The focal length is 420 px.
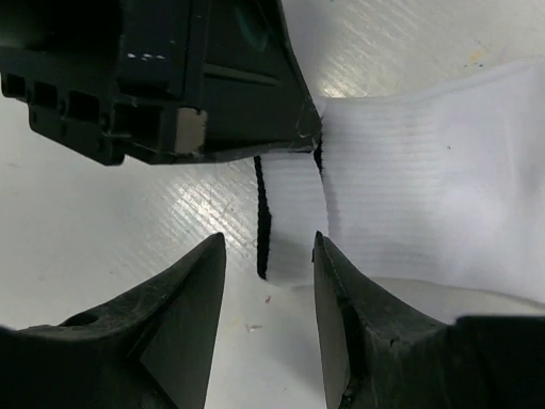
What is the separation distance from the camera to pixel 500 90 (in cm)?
16.5

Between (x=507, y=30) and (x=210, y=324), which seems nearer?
(x=210, y=324)

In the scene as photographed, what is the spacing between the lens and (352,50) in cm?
17.6

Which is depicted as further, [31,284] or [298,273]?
[31,284]

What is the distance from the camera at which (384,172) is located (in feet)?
0.57

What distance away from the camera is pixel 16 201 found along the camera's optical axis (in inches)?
8.25

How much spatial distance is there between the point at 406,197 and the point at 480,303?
53 millimetres

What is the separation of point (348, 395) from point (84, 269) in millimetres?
170

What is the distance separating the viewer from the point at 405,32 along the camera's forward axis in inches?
6.77

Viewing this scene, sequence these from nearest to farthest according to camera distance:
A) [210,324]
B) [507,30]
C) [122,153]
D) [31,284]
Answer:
1. [122,153]
2. [210,324]
3. [507,30]
4. [31,284]

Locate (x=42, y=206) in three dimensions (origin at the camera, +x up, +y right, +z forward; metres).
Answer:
(-0.001, -0.113, 0.207)

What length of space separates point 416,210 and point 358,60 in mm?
68

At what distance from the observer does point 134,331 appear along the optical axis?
0.07 m

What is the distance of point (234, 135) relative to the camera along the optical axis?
0.13 meters

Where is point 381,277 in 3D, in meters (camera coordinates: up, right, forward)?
(-0.031, 0.046, 0.177)

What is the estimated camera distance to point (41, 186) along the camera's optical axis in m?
0.21

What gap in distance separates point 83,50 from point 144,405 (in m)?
0.07

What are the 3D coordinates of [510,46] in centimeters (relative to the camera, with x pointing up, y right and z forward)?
(6.4, 9.6, 16.4)

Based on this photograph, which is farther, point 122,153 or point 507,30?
point 507,30

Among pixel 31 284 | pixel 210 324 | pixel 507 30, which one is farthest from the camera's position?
pixel 31 284

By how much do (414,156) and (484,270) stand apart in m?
0.06

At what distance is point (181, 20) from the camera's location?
8.1 centimetres

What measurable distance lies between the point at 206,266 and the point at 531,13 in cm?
16.1
